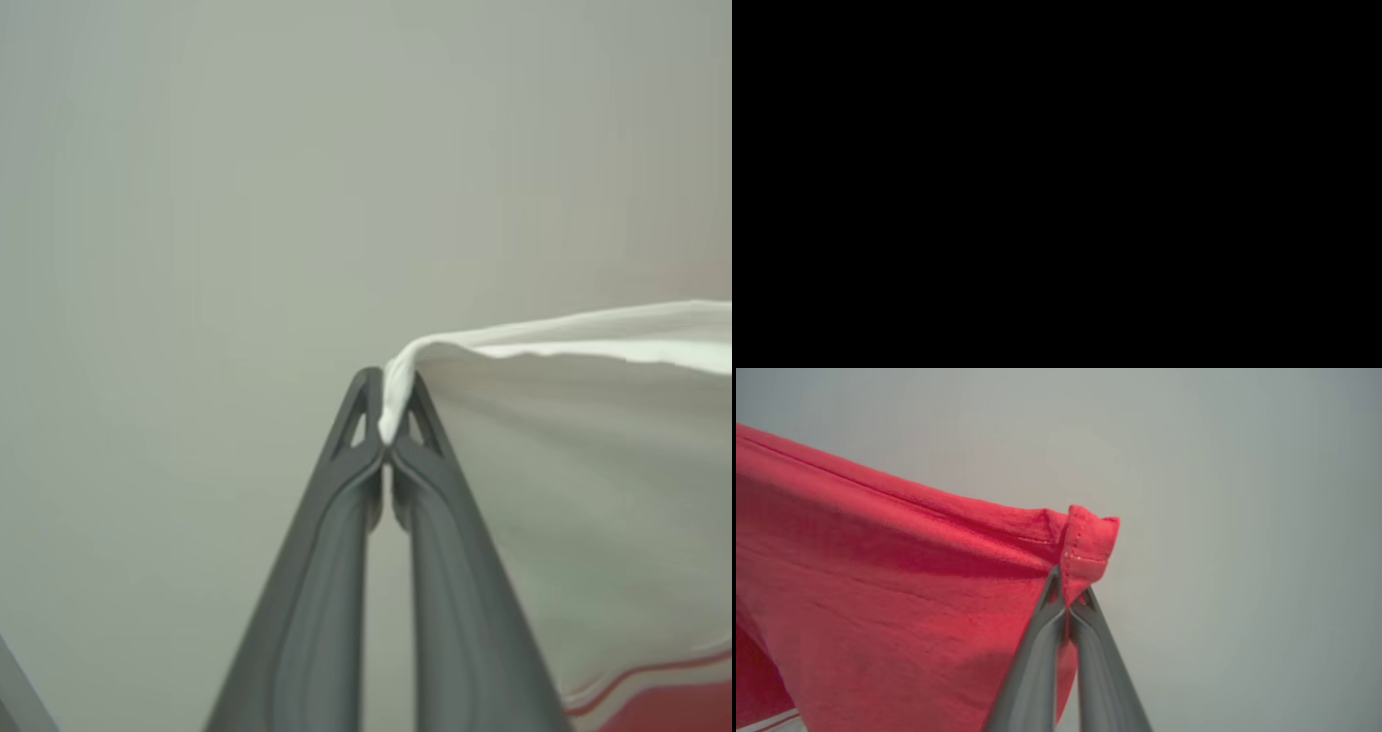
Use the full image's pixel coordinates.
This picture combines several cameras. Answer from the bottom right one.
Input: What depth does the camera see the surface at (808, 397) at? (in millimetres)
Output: Roughly 250 mm
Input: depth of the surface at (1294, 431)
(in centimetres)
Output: Roughly 22.6 cm
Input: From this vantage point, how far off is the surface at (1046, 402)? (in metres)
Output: Roughly 0.229 m
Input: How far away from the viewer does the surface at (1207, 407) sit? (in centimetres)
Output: Roughly 22.8 cm
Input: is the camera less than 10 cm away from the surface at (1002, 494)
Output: No
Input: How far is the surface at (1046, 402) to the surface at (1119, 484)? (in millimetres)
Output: Roughly 104 mm
